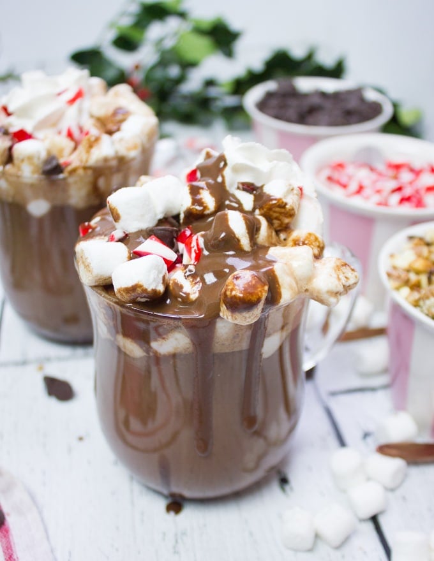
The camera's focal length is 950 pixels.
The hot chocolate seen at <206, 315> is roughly 8.0 cm across.
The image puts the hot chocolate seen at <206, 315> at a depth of 32.9 cm.
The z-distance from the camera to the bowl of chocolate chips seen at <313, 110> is 58.7 cm.
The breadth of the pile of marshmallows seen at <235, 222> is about 8.8 cm.
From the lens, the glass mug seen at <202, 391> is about 34.8 cm away.
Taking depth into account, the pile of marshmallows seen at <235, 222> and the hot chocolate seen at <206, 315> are 3.7 cm apart.
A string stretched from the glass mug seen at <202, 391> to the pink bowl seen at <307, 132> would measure 25.6 cm.
